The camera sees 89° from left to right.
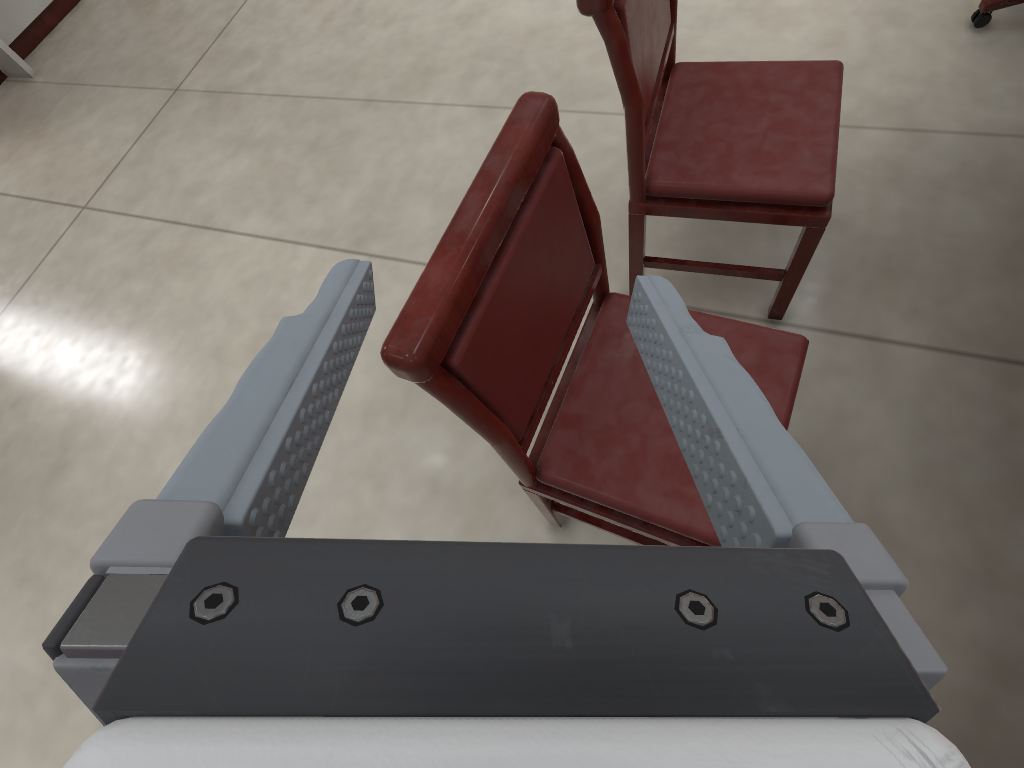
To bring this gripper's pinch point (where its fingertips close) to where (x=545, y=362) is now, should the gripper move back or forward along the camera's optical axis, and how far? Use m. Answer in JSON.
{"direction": "forward", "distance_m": 0.741}

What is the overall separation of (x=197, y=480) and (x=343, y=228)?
2.146m

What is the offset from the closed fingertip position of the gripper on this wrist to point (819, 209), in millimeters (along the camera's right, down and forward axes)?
(676, -353, 979)

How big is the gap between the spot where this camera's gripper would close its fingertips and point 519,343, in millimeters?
641

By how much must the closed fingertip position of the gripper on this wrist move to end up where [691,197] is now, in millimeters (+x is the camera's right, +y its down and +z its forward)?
(418, -403, 1045)

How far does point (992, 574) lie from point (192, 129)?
3.403 m

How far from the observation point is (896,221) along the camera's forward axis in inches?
61.75

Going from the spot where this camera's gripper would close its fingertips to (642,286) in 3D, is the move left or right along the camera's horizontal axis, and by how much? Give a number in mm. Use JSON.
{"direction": "right", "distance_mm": 41}

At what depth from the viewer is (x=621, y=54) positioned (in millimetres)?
942

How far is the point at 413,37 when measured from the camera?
8.165ft

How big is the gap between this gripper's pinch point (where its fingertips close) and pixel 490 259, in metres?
0.551

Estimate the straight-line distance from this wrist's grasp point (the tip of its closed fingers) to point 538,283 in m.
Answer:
0.665

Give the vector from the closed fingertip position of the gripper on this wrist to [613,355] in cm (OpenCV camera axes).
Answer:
(20.6, -2.8, 88.3)

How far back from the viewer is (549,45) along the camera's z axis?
225.4 cm

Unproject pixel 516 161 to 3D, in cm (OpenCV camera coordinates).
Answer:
(0.6, -30.1, 70.8)

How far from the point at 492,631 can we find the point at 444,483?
149.6 cm

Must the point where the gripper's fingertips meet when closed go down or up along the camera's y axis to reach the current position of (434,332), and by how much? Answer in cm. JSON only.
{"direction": "up", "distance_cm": 3.3}

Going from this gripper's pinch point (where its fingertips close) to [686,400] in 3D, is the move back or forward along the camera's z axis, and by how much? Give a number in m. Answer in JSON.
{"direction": "back", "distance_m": 0.048}

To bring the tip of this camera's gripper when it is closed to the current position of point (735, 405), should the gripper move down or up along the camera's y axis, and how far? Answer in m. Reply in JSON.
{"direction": "down", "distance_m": 0.033}

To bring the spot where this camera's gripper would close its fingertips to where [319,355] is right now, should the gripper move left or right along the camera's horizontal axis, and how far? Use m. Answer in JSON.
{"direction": "left", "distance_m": 0.040}
